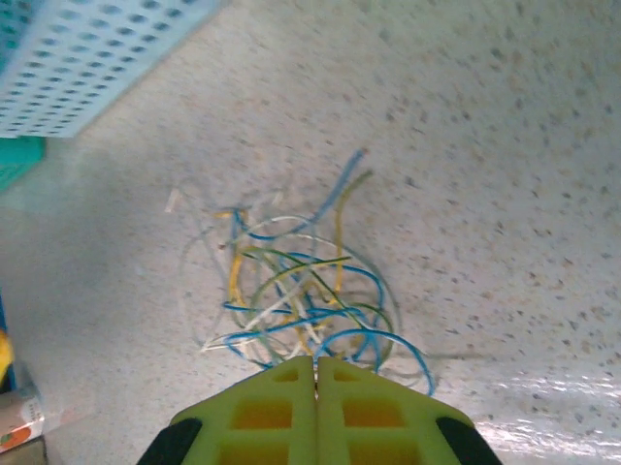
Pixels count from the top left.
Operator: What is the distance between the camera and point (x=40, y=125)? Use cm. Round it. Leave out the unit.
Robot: 33
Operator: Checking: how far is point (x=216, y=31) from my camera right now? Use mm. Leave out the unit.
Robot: 238
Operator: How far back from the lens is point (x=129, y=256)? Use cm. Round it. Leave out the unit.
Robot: 33
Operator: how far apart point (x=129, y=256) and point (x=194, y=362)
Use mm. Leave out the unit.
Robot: 116
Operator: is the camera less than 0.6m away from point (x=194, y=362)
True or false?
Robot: true
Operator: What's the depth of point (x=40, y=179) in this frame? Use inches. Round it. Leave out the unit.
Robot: 18
